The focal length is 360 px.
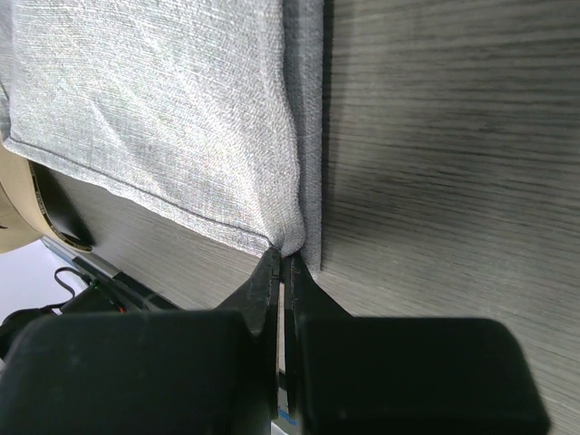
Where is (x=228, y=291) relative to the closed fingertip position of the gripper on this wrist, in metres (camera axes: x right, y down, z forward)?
(-0.040, 0.033, 0.094)

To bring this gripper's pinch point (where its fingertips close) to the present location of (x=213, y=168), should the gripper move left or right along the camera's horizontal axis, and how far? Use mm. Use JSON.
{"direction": "left", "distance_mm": 31}

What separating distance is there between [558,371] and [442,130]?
0.285ft

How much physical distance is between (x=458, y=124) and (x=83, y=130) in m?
0.205

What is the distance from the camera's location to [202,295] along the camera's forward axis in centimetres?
28.6

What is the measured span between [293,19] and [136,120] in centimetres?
10.6

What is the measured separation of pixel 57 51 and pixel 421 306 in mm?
209

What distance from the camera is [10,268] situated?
67.0 centimetres

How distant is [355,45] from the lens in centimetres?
8.8

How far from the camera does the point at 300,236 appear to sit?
0.139 meters

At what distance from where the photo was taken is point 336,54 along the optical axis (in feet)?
0.304

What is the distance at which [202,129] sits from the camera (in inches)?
5.62

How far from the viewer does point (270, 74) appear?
10.5 cm

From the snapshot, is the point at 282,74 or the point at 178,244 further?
the point at 178,244

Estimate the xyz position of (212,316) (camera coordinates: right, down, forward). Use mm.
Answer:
(-8, 10, 35)

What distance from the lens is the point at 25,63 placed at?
0.679ft

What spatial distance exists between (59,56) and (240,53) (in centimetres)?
12.9

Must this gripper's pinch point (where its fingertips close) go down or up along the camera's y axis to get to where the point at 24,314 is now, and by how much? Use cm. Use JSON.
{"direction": "down", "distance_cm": 10.3}

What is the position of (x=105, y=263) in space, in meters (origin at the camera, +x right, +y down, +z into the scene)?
(-0.250, 0.062, 0.475)

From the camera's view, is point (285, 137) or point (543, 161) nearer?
point (543, 161)

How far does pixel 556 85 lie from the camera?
2.70 inches

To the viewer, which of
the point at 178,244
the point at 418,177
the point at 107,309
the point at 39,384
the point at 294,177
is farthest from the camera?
the point at 107,309

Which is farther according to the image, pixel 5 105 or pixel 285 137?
pixel 5 105

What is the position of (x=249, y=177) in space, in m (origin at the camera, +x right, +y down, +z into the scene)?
(-0.016, -0.015, 0.138)

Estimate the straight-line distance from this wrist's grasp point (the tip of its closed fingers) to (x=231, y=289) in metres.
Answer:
0.101

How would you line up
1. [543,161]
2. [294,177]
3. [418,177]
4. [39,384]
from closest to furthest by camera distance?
[39,384] → [543,161] → [418,177] → [294,177]

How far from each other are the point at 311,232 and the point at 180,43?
8.2 cm
